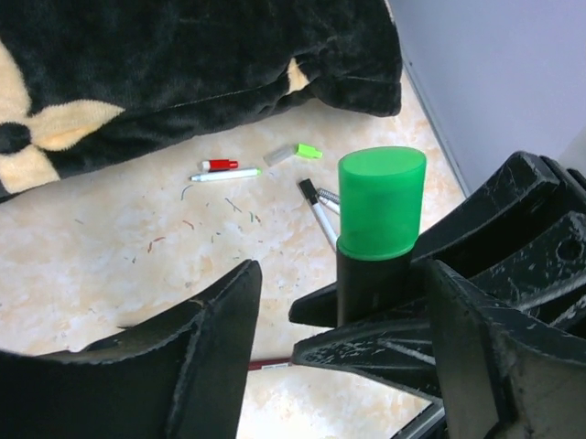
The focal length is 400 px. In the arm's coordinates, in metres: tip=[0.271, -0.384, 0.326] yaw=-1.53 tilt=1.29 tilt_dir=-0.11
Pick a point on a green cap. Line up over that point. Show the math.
Green cap: pixel (380, 171)
Where the gripper would land: (342, 270)
Error right in the picture ≈ -0.012 m, ignoring height (the point only appears right of the landing spot because of the viewpoint)
Error up in the picture ≈ 0.017 m
Picture right, in the arm's axes = (cos(yaw), sin(yaw)) = (cos(-1.53), sin(-1.53)) = (0.041, -0.999)
Picture up, in the arm's axes = (-sin(yaw), cos(yaw)) = (0.999, 0.041)
Move = error right × picture right + error up × picture up = -0.012 × (0.041, -0.999) + 0.017 × (0.999, 0.041) = (0.016, 0.013) m
New position = tip + move = (0.271, -0.384) + (0.016, 0.013) = (0.287, -0.371) m
Distance to move = √(0.016² + 0.013²) = 0.021 m
Lined up already (within 0.02 m)? 0.021 ≥ 0.02, so no
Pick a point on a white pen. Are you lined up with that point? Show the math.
White pen: pixel (254, 171)
Where the gripper would land: (342, 270)
Error right in the picture ≈ 0.034 m, ignoring height (the point only appears left of the landing spot because of the viewpoint)
Error up in the picture ≈ 0.194 m
Picture right, in the arm's axes = (cos(yaw), sin(yaw)) = (cos(-1.53), sin(-1.53)) = (0.041, -0.999)
Picture up, in the arm's axes = (-sin(yaw), cos(yaw)) = (0.999, 0.041)
Move = error right × picture right + error up × picture up = 0.034 × (0.041, -0.999) + 0.194 × (0.999, 0.041) = (0.195, -0.026) m
New position = tip + move = (0.271, -0.384) + (0.195, -0.026) = (0.466, -0.410) m
Distance to move = √(0.195² + (-0.026)²) = 0.197 m
Lined up (within 0.02 m)? 0.197 ≥ 0.02, so no
